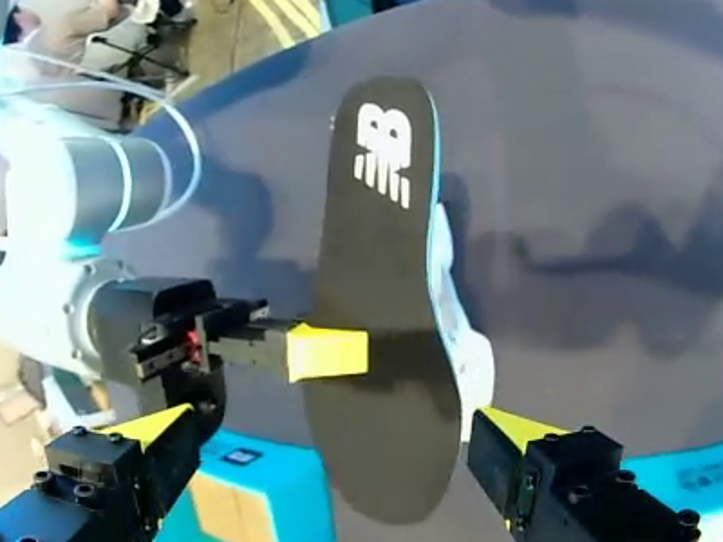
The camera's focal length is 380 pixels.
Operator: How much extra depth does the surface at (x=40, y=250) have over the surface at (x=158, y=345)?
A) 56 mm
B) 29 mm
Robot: A)
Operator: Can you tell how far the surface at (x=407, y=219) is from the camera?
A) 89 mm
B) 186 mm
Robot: B)
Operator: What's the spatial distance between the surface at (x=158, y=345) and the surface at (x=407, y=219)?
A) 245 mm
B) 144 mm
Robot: B)
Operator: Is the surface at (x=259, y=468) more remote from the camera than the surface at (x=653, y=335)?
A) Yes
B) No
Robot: A)
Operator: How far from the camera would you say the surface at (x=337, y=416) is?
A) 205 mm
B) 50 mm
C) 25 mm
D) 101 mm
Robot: A)
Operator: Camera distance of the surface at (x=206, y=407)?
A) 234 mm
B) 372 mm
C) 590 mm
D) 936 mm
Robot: A)
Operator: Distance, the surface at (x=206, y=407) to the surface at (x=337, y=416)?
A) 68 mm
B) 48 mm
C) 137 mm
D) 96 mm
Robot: D)
